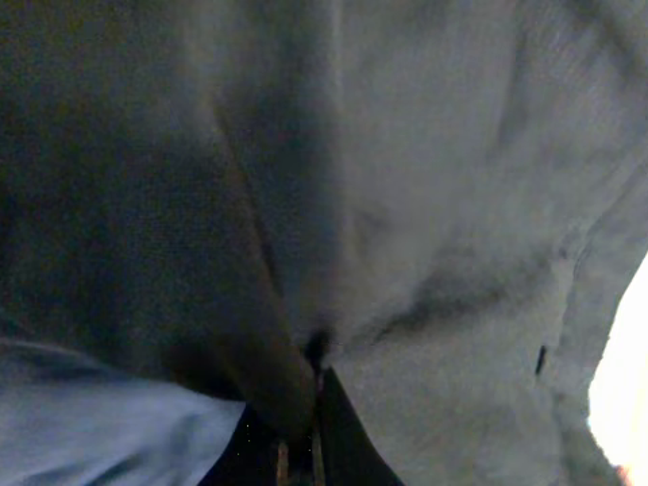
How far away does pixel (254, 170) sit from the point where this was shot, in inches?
5.3 inches.
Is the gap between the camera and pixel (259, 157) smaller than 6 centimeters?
No.
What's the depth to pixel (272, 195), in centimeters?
13.7 centimeters.
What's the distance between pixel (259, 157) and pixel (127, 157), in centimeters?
3.8 centimeters.
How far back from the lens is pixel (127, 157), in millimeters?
117 millimeters.
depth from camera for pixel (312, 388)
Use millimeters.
80 millimeters.
